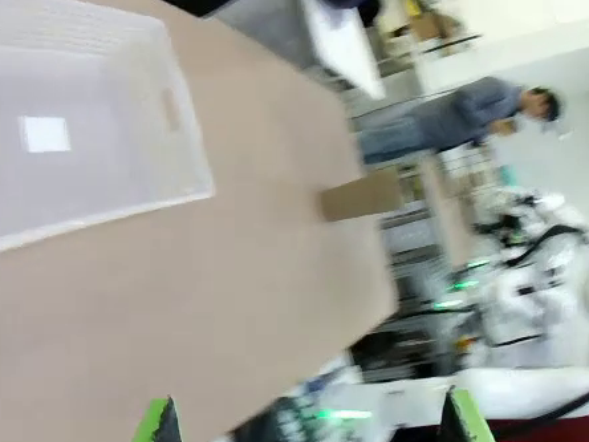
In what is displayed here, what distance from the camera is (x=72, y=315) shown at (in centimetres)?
39.4

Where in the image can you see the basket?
(88, 210)

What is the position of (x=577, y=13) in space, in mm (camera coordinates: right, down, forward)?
(2548, -1929, 3556)

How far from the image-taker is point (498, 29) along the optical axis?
388.1cm

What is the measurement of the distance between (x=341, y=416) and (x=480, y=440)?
100.0cm

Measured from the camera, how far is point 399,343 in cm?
273.2

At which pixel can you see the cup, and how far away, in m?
(364, 194), 0.927 m

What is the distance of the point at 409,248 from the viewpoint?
2875 mm

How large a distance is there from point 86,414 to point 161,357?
113 mm

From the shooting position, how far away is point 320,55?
4.208 ft

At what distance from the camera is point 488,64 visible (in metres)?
4.086

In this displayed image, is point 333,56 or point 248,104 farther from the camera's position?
point 333,56

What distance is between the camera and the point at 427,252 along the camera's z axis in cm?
277.1

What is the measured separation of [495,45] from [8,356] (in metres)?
4.592

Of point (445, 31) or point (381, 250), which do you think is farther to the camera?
point (445, 31)

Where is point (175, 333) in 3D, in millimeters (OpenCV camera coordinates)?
(-130, 121, 502)

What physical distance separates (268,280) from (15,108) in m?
0.422

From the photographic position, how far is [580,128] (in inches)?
163.56

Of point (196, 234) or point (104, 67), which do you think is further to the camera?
point (196, 234)
